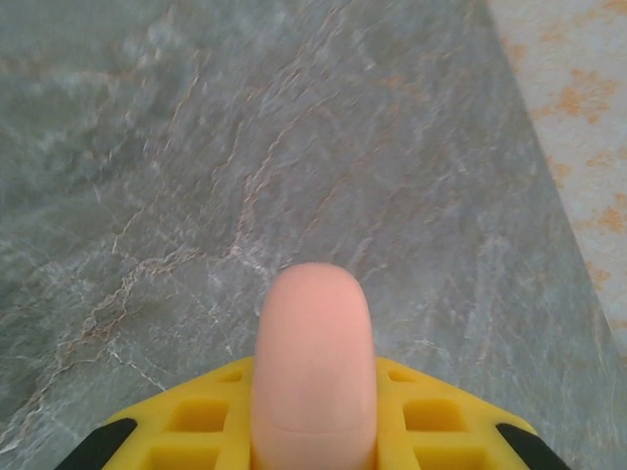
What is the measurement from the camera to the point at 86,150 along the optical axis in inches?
4.79

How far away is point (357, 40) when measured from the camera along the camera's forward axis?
22.1 cm

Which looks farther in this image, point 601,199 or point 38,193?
point 601,199

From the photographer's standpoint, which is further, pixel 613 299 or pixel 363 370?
pixel 613 299

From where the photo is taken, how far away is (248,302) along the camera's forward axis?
149 millimetres

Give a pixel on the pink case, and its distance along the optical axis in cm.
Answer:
(313, 323), 6.0 cm

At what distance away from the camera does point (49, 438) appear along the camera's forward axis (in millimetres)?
104

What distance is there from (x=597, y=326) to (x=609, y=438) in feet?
0.34

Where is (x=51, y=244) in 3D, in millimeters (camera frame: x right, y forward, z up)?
(-75, 112, -2)

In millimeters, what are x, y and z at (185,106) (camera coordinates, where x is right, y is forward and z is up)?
(-47, 146, 49)

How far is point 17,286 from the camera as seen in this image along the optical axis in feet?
0.34

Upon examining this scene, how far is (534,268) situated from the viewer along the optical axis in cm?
32.4

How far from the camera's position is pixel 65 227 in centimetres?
11.4

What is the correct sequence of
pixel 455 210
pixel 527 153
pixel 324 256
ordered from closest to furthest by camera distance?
pixel 324 256 → pixel 455 210 → pixel 527 153

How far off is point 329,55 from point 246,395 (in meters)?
0.18

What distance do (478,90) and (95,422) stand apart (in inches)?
13.12

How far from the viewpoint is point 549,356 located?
12.31 inches
